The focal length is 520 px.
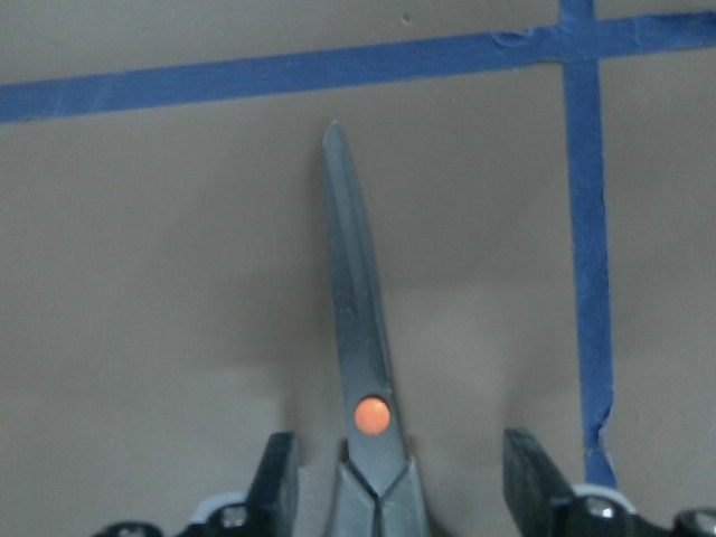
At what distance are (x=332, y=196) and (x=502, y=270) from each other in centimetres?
5.2

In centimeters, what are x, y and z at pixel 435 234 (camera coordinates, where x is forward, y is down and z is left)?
(14.4, -1.0, -2.1)

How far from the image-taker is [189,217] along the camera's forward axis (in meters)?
0.143

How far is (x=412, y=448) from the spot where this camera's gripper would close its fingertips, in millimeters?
10

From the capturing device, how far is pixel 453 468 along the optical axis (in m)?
0.154

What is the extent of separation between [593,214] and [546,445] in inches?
2.70

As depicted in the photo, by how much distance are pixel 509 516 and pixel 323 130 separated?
0.125 m

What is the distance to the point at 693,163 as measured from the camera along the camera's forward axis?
5.59 inches

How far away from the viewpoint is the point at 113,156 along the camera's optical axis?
14.0 centimetres

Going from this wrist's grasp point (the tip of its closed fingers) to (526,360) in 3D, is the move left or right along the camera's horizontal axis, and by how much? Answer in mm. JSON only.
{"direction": "right", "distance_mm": 36}

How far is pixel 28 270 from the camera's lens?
14.4 centimetres

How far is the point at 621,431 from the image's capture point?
15.3cm

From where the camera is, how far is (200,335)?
147 millimetres

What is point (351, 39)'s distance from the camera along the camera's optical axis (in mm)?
137

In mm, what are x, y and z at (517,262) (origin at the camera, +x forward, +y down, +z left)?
(145, -2, -44)

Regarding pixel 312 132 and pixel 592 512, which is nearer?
pixel 592 512

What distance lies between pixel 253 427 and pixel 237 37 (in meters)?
0.108

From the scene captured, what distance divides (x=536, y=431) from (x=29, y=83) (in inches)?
6.71

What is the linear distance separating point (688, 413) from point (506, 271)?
0.070 metres

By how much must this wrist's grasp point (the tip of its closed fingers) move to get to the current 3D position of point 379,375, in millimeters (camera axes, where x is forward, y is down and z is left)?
(-16, -29, 7)

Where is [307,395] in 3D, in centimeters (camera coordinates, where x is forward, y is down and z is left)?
(15.0, 3.6, 1.5)

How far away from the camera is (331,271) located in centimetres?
14.3

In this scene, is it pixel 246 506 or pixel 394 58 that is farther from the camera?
pixel 394 58

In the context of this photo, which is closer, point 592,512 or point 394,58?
point 592,512
